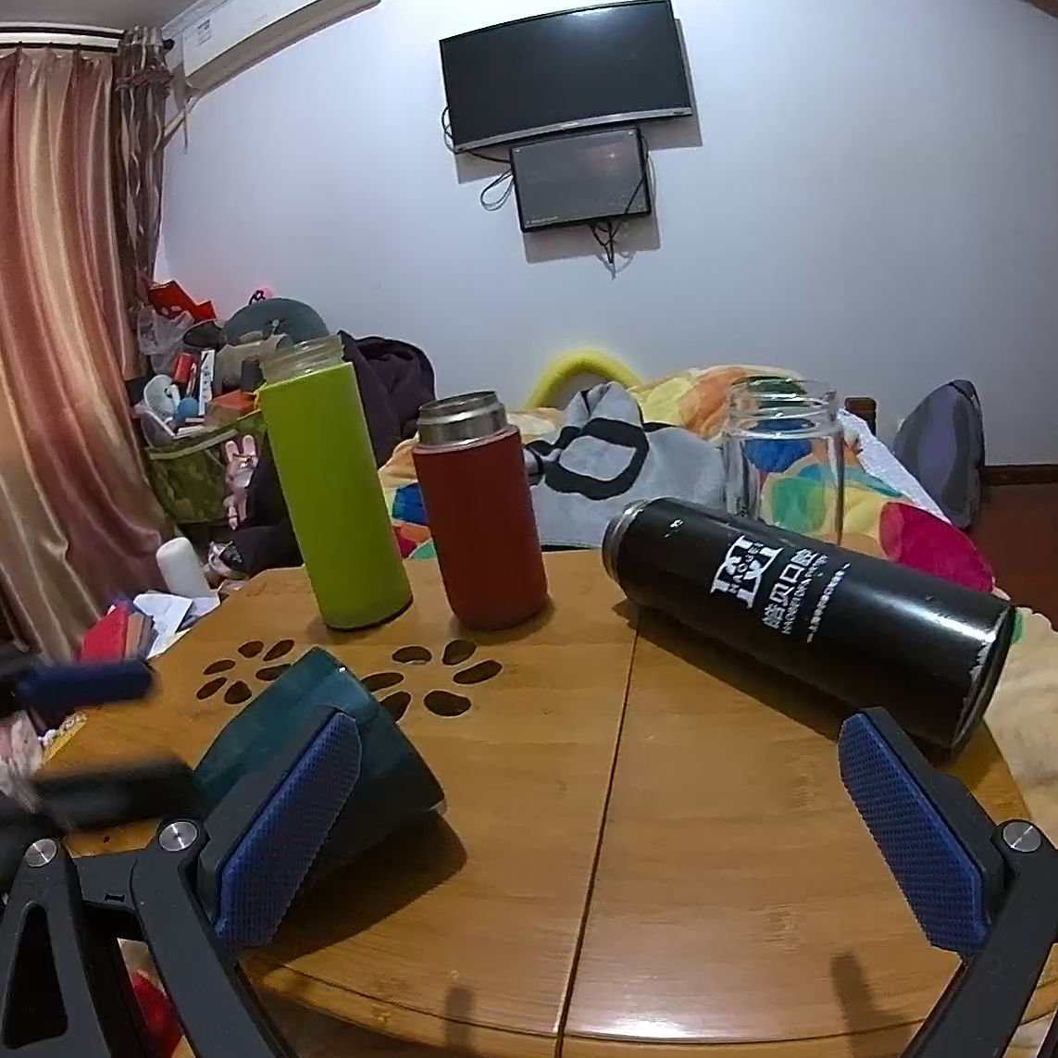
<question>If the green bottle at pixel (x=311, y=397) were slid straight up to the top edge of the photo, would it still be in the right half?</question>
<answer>no</answer>
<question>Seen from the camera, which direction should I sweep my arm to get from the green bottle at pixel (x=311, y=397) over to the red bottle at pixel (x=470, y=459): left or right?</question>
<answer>right</answer>
